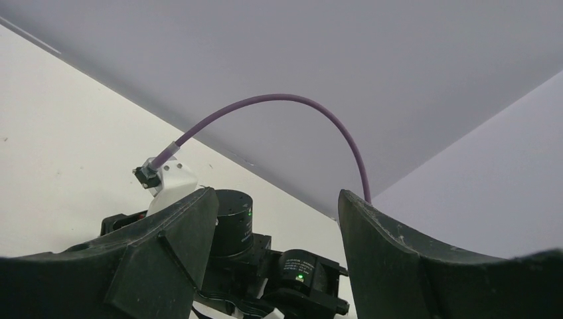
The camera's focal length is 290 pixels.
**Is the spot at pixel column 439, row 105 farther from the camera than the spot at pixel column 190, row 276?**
yes

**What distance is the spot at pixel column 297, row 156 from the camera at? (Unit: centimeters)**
87.6 cm

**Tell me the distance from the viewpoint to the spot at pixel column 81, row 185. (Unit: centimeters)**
41.3 cm

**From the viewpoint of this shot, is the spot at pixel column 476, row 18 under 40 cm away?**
no

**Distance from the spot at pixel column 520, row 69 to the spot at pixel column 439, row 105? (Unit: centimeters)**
23.9 cm

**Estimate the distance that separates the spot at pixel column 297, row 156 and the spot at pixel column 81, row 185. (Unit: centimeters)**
57.3 cm

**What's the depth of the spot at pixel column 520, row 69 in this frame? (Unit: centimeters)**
81.4 cm

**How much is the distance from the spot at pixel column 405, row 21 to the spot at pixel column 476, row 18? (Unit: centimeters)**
18.5 cm

